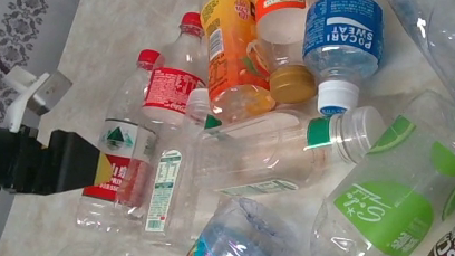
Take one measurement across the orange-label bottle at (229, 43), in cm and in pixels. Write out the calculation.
Actual size ~ 4.6 cm
Edges: (209, 48), (256, 38)
Apparent size = sqrt((256 - 209)**2 + (48 - 38)**2) = 48 px
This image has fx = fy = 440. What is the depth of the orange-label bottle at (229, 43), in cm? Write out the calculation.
Distance = focal length * actual size / apparent size = 440 * 4.6 / 48 = 42.2 cm
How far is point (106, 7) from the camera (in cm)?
78.1
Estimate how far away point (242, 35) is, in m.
0.422
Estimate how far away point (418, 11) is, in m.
0.312
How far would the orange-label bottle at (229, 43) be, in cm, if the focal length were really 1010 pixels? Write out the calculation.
Distance = focal length * actual size / apparent size = 1010 * 4.6 / 48 = 96.8 cm
